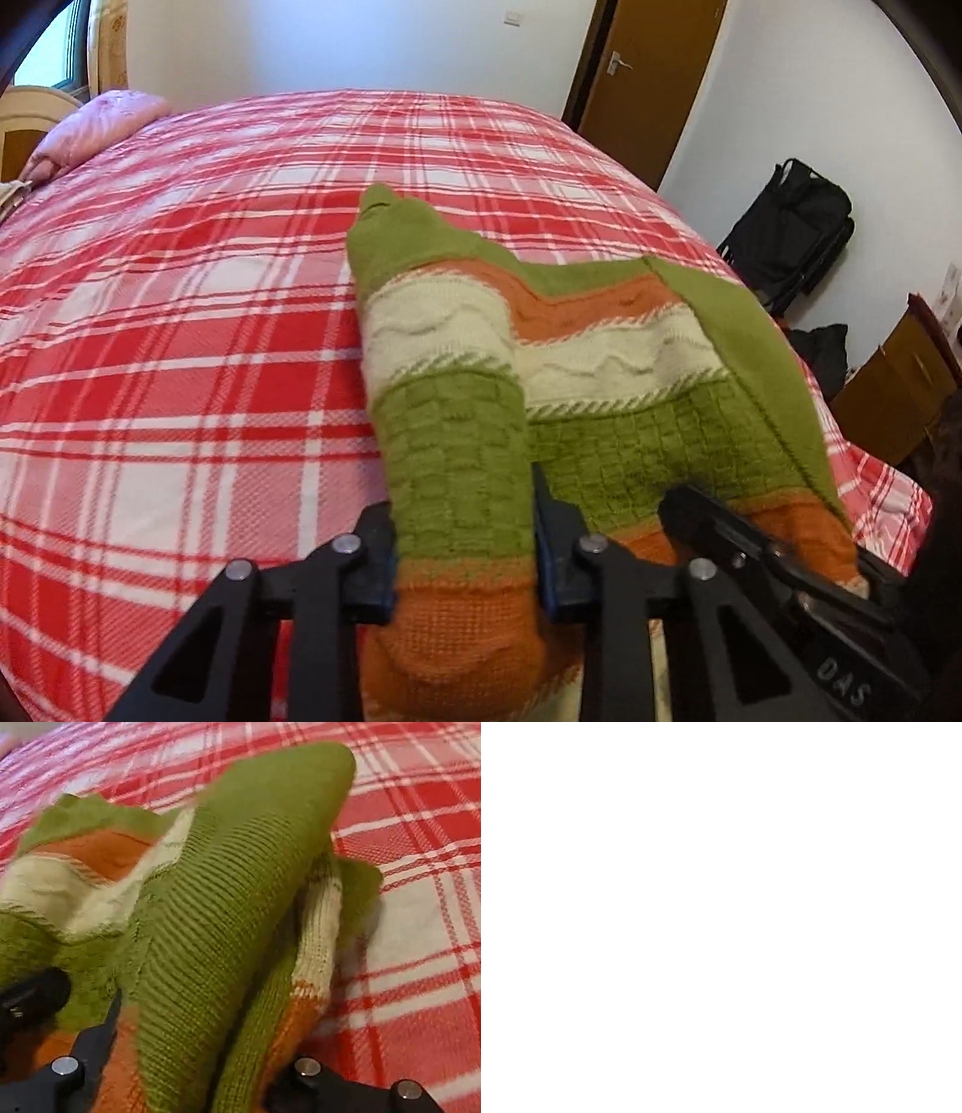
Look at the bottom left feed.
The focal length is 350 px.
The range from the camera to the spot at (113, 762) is four hundred thirty-eight millimetres.
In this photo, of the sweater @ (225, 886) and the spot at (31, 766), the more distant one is the spot at (31, 766).
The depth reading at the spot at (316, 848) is ninety-eight millimetres.
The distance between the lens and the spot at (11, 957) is one hundred thirty-six millimetres.
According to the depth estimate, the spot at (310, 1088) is seventy-three millimetres from the camera.
